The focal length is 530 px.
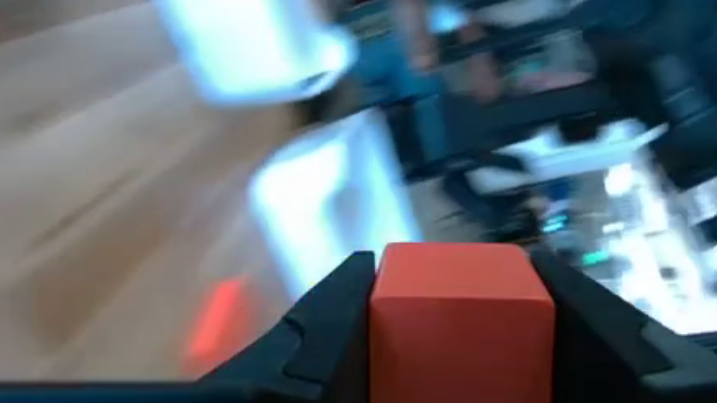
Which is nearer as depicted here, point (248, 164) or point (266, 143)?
point (248, 164)

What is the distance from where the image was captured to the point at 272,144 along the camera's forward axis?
50.9cm

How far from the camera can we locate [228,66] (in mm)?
404

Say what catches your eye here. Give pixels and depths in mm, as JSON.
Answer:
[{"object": "red cube", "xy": [460, 348], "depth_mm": 83}]

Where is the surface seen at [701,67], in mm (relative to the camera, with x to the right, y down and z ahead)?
(189, -74, 274)

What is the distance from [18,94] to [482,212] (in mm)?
482

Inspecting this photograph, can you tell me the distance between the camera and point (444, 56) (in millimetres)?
1670

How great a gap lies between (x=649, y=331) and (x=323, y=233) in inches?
15.38

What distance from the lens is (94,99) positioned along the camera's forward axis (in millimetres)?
317

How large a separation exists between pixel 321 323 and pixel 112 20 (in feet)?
1.09

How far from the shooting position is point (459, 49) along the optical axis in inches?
65.19

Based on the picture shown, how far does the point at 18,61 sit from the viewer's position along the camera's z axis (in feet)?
0.91

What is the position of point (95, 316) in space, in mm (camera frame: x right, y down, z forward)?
(-137, 60, 290)

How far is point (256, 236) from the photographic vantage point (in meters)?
0.45

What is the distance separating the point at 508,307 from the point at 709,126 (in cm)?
26.6

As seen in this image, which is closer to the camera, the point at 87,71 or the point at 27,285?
the point at 27,285

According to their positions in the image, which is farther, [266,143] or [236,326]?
[266,143]

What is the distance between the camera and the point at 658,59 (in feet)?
0.93
